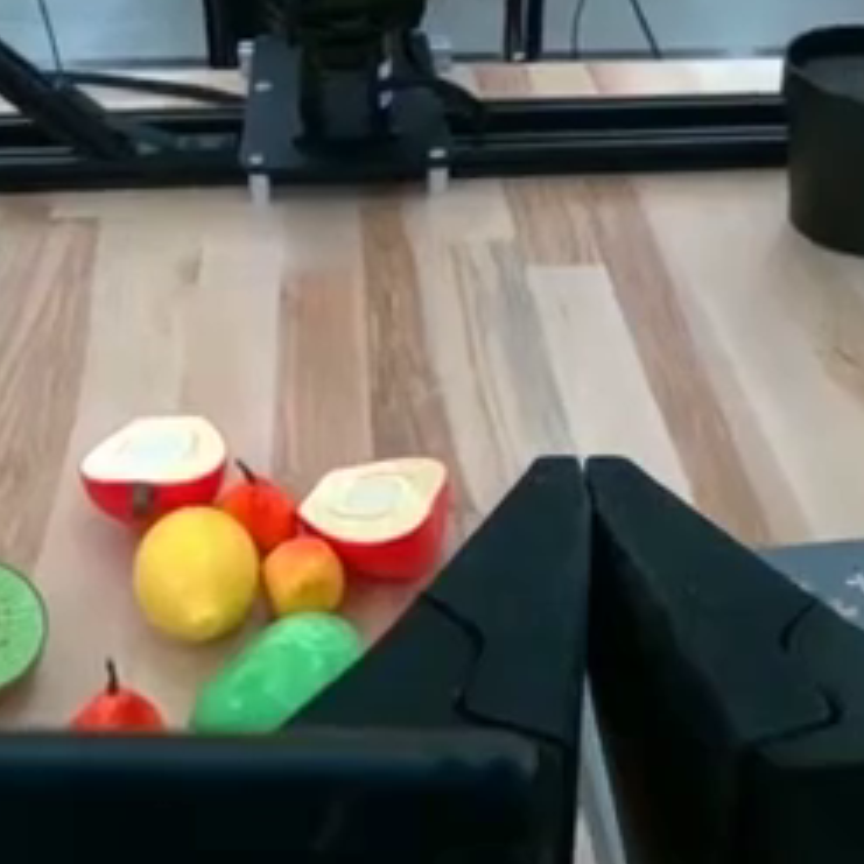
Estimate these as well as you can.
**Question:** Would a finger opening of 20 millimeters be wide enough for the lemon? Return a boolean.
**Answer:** False

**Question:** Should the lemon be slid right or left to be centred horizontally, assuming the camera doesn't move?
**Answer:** Right

